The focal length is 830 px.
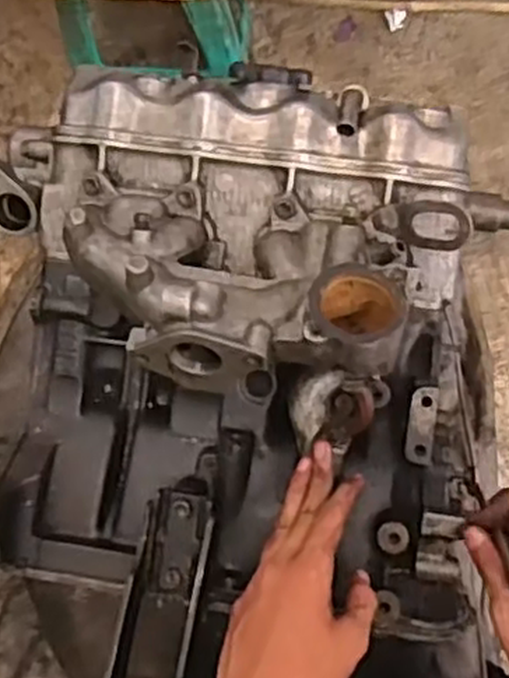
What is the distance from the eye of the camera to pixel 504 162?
1.441 m

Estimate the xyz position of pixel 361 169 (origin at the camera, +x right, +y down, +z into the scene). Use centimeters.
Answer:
(7.8, -12.3, 60.1)

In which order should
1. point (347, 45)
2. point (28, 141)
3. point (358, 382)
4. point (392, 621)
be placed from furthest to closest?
point (347, 45)
point (28, 141)
point (392, 621)
point (358, 382)

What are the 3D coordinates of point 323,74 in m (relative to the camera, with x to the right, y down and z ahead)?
(0.128, -0.489, 1.517)

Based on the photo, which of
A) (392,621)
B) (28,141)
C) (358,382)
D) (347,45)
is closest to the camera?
(358,382)

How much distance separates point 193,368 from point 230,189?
152 mm

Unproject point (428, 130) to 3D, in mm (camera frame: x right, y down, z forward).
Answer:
(127, -152, 600)

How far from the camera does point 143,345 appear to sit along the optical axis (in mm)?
537

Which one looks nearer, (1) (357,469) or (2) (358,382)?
(2) (358,382)

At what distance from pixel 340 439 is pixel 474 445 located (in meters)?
0.293

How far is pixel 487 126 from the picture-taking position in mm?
1459

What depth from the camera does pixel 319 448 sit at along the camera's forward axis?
22.50 inches

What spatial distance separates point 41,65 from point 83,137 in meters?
1.040

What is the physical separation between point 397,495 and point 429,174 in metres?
0.234

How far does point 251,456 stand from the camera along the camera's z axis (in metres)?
0.626

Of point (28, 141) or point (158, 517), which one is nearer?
point (158, 517)

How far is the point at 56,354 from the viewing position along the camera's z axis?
0.647 meters

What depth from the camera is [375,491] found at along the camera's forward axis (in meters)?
0.612

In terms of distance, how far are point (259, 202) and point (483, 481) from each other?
375 millimetres

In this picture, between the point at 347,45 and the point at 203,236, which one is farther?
the point at 347,45

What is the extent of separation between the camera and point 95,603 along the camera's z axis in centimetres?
65.4

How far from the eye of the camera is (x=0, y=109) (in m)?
1.528

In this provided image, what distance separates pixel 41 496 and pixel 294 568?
211 millimetres
